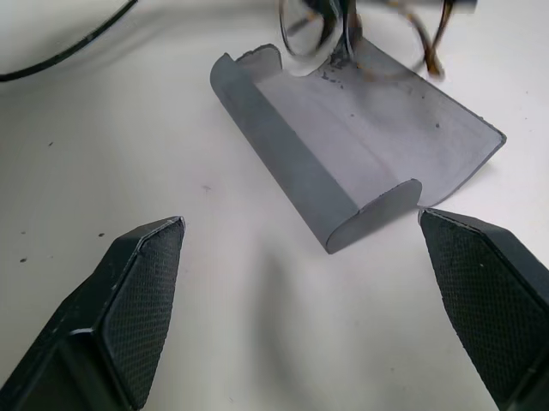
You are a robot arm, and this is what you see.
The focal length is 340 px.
Depth estimate for the point at (214, 333), please. Reply in plain English. 14.4 centimeters.
How far is the point at (346, 263) from where the picture was taken? Reply in plain English. It's 16.8 centimeters away.
Is the point at (220, 285) or is the point at (299, 112) the farther one from the camera? Reply in plain English. The point at (299, 112), I'd say.
Depth check: is the point at (492, 318) in front of the point at (293, 233) from the camera's point of view? yep
I want to know how far the point at (159, 253) is from the point at (293, 233). Reply in plain English. Approximately 10.6 centimeters.
how far is the point at (492, 318) from the point at (220, 285) in real life
Reply in plain English. Approximately 11.5 centimeters.
Please give distance of the point at (299, 112) from the point at (346, 263). Reply in plain English. That's roughly 12.1 centimeters.
